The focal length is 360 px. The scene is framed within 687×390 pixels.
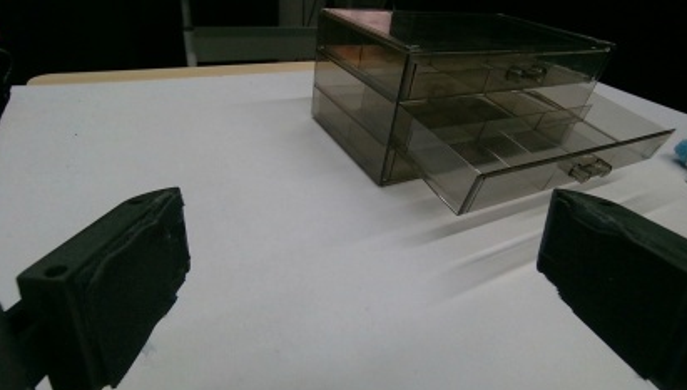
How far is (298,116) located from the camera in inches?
14.50

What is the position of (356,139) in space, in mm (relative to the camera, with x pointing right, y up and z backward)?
(11, 46, -304)

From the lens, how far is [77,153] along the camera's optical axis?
0.895 ft

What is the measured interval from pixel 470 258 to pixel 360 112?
0.139 metres

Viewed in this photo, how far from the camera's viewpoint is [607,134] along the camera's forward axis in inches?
13.05

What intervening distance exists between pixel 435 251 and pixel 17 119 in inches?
13.89

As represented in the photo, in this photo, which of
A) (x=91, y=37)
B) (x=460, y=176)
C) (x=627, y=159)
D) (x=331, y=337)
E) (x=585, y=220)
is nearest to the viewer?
(x=585, y=220)

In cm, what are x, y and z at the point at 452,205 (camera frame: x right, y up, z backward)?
(6.7, -0.6, -22.6)

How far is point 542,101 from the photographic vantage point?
317mm

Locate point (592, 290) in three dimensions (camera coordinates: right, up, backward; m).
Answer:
(0.053, -0.020, -0.077)

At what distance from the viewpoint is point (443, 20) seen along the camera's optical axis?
1.109ft

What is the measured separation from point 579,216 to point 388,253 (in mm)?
157

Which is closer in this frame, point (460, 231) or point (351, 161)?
point (460, 231)

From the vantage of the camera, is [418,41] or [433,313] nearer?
[433,313]

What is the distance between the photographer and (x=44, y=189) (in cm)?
23.5

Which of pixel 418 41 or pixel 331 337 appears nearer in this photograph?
pixel 331 337

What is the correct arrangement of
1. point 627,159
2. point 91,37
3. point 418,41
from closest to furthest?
point 418,41 → point 627,159 → point 91,37

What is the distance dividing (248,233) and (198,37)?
1.429m

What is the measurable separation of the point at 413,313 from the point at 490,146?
0.542 feet

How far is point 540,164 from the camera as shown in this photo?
22.9 cm

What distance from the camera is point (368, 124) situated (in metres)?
0.285

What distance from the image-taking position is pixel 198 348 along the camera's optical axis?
16.6 centimetres

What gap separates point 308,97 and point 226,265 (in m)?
0.254
